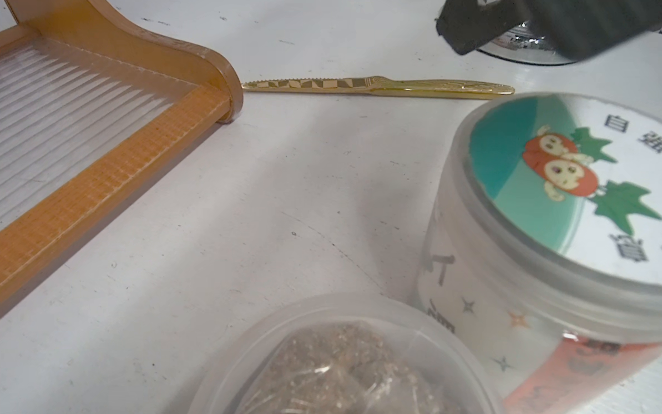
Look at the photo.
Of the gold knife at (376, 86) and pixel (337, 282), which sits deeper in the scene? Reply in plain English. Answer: Between the gold knife at (376, 86) and pixel (337, 282), the greater distance from the camera belongs to the gold knife at (376, 86).
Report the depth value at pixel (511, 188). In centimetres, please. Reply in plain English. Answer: The distance from the camera to pixel (511, 188) is 10.6 centimetres.
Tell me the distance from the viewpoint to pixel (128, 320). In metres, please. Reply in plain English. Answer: Pixel (128, 320) lies at roughly 0.163 metres from the camera.
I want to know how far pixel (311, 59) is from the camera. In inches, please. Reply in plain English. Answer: From the lens, pixel (311, 59) is about 13.3 inches away.
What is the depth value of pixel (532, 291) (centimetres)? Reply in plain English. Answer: Along the camera's viewing axis, pixel (532, 291) is 9.5 centimetres out.
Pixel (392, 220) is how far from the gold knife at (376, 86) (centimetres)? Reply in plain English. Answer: The actual distance between the gold knife at (376, 86) and pixel (392, 220) is close to 13.0 centimetres.
